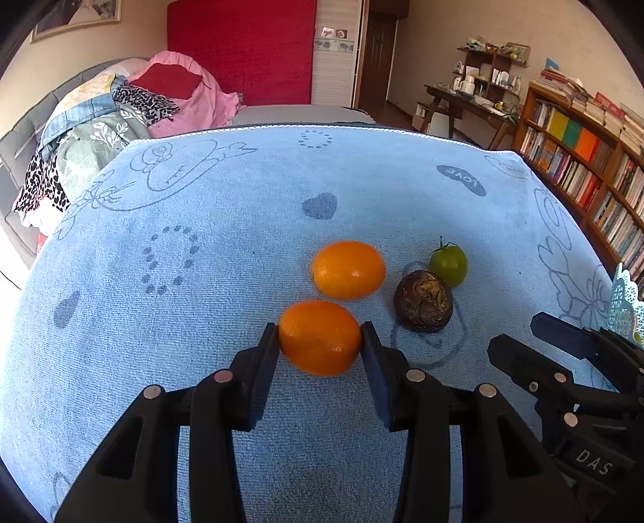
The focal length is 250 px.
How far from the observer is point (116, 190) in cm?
21.2

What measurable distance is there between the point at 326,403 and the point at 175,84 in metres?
1.764

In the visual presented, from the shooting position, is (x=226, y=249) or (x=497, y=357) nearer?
(x=497, y=357)

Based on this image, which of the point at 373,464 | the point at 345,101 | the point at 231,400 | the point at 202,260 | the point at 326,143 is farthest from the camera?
the point at 345,101

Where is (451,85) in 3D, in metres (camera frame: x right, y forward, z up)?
(1.254, 1.628, 1.713)

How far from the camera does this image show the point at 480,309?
15.6 cm

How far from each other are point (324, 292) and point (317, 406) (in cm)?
6.5

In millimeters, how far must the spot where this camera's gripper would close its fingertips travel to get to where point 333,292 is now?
24

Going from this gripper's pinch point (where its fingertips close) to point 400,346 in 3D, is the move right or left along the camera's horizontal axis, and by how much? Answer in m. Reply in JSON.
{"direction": "right", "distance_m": 0.048}

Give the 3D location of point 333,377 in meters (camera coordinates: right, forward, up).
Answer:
(0.007, 0.122, -0.060)

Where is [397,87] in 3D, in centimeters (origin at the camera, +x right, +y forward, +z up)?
(152.3, 377.0, 350.3)

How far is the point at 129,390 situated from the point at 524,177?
1.912ft

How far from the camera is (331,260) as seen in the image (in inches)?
5.50

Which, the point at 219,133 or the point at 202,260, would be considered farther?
the point at 219,133

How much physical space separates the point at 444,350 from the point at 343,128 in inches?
14.41

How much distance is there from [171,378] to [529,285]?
0.290 meters

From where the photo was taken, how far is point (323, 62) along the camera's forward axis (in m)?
2.314

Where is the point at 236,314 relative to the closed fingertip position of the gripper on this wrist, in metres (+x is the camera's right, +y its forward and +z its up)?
(-0.049, 0.009, 0.006)

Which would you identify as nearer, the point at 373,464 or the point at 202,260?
the point at 373,464

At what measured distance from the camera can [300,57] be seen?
2035mm

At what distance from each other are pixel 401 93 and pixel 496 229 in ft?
15.785

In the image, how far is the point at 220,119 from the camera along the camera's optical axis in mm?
1373

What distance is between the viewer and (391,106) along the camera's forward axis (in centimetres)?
393.7

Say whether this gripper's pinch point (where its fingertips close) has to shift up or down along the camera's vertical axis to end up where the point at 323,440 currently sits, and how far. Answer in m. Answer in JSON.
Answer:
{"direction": "down", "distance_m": 0.052}

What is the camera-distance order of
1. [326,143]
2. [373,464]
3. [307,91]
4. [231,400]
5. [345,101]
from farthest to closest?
[345,101]
[307,91]
[326,143]
[373,464]
[231,400]

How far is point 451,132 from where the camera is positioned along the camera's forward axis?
2.261 metres

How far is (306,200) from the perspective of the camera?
8.34 inches
